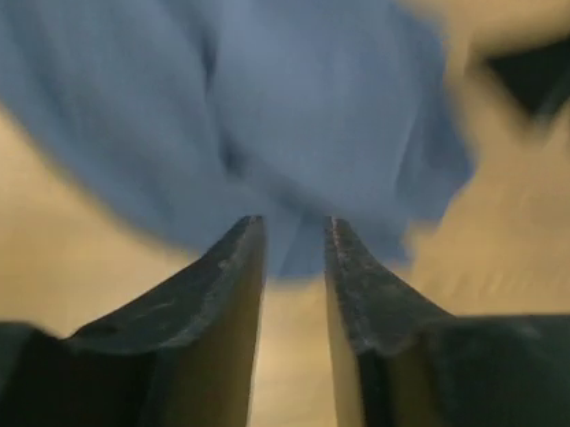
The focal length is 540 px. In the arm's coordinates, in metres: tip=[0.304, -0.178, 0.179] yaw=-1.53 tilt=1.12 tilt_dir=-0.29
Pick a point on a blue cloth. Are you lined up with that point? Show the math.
Blue cloth: pixel (215, 39)
Spot straight below the gripper: (136, 232)
Error right in the picture: about 0.040 m
Error up in the picture: about 0.111 m
Picture right, in the arm's axes = (cos(yaw), sin(yaw)) = (cos(-1.53), sin(-1.53)) = (0.041, -0.999)
Picture up, in the arm's axes = (-sin(yaw), cos(yaw)) = (0.999, 0.041)
Move = error right * picture right + error up * picture up = 0.040 * (0.041, -0.999) + 0.111 * (0.999, 0.041) = (0.113, -0.035) m
New position = tip + move = (0.304, -0.178) + (0.113, -0.035) = (0.417, -0.213) m
Distance to move = sqrt(0.113^2 + (-0.035)^2) = 0.118 m
Lined up (within 0.02 m)? 0.118 >= 0.02, so no
